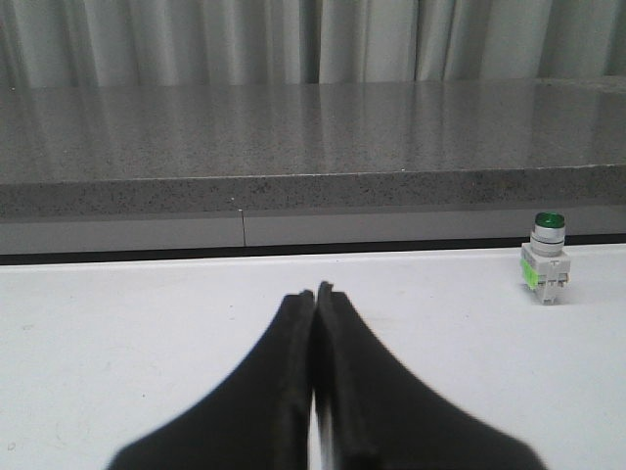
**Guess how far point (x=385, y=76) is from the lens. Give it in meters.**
1.08

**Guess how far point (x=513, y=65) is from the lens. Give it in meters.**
1.12

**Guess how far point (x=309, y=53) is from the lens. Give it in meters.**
1.07

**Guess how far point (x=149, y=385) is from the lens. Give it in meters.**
0.36

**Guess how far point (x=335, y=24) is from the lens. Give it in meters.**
1.04

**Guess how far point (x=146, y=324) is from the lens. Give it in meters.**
0.42

